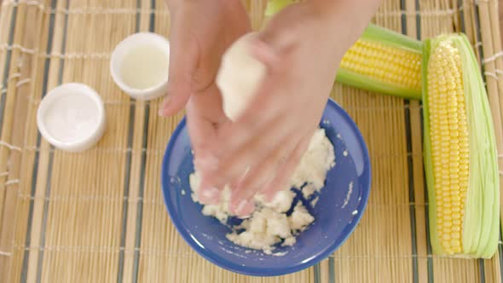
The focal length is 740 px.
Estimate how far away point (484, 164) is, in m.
0.636
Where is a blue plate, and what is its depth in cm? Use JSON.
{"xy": [325, 212], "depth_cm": 64.6}
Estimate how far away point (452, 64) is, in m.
0.652
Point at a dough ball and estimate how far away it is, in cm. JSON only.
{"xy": [239, 76], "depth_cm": 48.5}
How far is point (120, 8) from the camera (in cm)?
74.3
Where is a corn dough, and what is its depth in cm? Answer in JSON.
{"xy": [276, 210], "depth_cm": 65.2}
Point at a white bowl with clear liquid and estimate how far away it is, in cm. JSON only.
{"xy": [141, 66], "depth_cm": 70.8}
